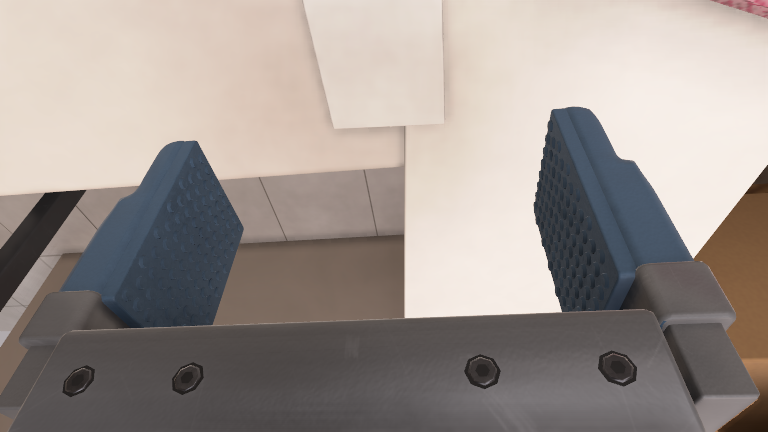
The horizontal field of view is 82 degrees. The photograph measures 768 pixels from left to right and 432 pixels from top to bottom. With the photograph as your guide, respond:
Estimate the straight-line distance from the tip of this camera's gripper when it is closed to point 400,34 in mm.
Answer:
65

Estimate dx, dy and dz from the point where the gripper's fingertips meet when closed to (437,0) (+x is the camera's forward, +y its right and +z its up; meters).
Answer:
(0.022, 0.021, 0.063)

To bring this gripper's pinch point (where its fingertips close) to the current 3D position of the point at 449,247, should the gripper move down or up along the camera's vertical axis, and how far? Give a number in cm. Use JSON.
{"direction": "down", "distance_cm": 3.0}

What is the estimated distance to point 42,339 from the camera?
80mm

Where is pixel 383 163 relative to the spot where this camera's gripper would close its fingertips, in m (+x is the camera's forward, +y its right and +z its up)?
(0.085, 0.002, 0.014)

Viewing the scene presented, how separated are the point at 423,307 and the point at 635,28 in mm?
207

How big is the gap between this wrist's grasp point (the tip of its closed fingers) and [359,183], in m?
1.110

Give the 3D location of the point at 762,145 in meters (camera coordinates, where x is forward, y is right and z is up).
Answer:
(0.197, 0.170, 0.032)

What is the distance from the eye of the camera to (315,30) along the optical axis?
16.5cm

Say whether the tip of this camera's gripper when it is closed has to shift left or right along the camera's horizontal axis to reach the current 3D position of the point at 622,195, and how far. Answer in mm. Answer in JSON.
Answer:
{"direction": "right", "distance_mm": 50}

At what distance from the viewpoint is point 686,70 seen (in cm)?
17.2

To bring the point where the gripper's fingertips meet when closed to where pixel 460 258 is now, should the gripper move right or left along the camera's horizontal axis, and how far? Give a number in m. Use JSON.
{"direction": "right", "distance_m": 0.048}

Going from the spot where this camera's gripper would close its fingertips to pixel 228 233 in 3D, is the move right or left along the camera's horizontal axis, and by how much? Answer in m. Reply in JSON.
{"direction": "left", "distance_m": 0.046}

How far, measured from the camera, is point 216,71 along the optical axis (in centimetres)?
18.2

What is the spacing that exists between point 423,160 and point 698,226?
0.157 m

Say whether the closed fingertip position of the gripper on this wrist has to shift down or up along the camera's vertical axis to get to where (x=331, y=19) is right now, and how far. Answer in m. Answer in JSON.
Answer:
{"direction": "up", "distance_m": 0.060}

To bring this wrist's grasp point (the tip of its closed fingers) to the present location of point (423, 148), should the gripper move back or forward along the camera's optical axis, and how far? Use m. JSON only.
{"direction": "forward", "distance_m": 0.073}

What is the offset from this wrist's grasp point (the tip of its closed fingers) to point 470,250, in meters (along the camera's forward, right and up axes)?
(0.127, 0.053, -0.032)

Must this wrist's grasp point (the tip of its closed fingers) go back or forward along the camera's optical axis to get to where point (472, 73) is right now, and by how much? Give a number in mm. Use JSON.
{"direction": "forward", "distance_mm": 45}

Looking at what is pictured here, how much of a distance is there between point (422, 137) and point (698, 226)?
0.532 feet
